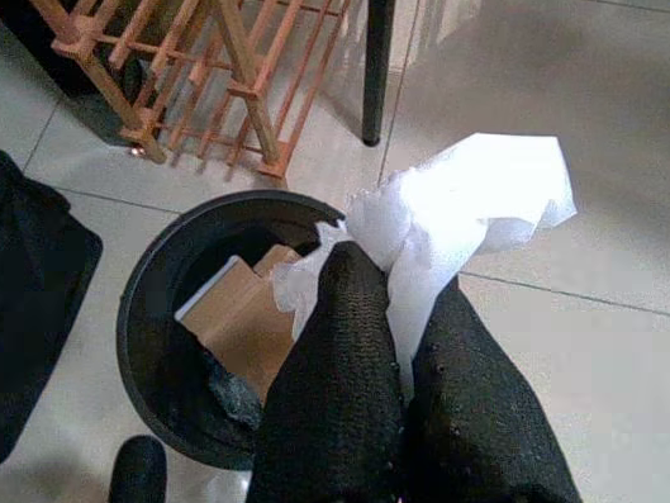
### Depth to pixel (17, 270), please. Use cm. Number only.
57.2

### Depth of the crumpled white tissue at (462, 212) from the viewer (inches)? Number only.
2.9

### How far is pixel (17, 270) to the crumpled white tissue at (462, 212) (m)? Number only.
0.621

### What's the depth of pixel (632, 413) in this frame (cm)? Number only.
63.2

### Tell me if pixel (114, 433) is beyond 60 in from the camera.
no

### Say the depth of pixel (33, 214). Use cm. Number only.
57.7

